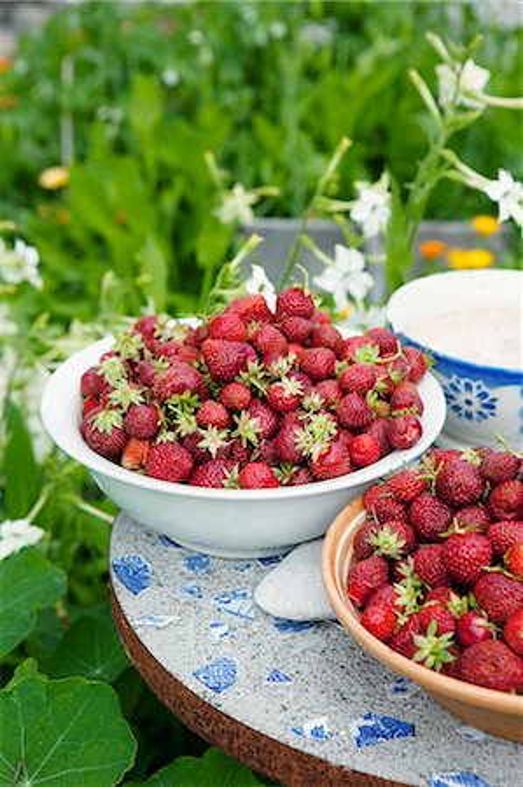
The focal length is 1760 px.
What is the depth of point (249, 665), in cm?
104.2
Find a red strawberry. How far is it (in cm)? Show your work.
Pixel: (366, 579)
Opposite edges: (352, 600), (382, 558)
Size in the image = √((382 - 352)² + (600 - 558)²) = 52 px
Real size ≈ 3.0 cm
Distance from the camera = focal length × real size / size in the image = 1760 × 3.0 / 52 = 101.5 cm
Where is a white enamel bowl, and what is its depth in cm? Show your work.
Pixel: (217, 508)
Opposite edges: (49, 434), (413, 459)
Size in the image = √((413 - 49)² + (459 - 434)²) = 365 px
Real size ≈ 22.7 cm
Distance from the camera = focal length × real size / size in the image = 1760 × 22.7 / 365 = 109.5 cm
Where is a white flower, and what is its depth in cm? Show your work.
Pixel: (371, 205)
Opposite edges: (366, 236), (383, 172)
Size in the image = √((383 - 366)² + (236 - 172)²) = 66 px
Real size ≈ 5.4 cm
Distance from the camera = focal length × real size / size in the image = 1760 × 5.4 / 66 = 144.0 cm
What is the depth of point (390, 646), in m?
0.984
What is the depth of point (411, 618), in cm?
98.2
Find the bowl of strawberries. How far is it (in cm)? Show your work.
Pixel: (242, 420)
Opposite edges: (49, 431), (441, 410)
Size in the image = √((441 - 49)² + (431 - 410)²) = 393 px
Real size ≈ 24.6 cm
Distance from the camera = focal length × real size / size in the image = 1760 × 24.6 / 393 = 110.2 cm
